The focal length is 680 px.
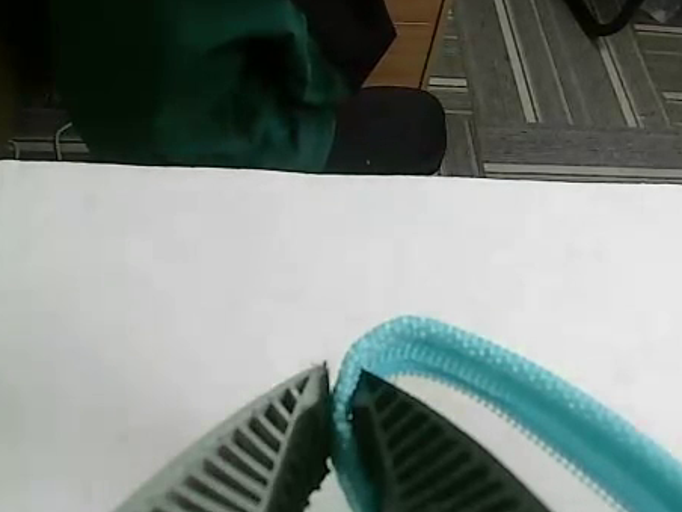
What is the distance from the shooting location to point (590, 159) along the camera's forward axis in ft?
4.739

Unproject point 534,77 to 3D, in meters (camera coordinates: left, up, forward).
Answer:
(-0.446, 0.410, 1.541)

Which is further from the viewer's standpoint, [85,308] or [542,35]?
[542,35]

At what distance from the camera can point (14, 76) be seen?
1306 mm

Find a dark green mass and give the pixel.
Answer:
(175, 12)

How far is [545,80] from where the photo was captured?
154.2cm

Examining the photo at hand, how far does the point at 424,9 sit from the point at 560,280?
1.007 metres

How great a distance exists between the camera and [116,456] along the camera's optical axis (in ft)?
0.939

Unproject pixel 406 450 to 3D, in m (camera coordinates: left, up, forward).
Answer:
(-0.011, -0.031, 0.109)

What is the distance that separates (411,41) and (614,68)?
0.583 m

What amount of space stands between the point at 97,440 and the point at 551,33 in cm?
157.8

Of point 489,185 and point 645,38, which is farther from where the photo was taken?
point 645,38

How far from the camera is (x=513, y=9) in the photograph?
5.352 feet

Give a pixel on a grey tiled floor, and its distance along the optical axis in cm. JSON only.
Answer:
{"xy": [642, 74], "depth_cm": 158.2}

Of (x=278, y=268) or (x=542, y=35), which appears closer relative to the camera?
(x=278, y=268)

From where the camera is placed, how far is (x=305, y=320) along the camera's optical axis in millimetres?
319

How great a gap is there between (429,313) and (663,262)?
13.3 cm

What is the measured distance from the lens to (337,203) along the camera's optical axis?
34.8 cm

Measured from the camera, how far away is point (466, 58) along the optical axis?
1548mm
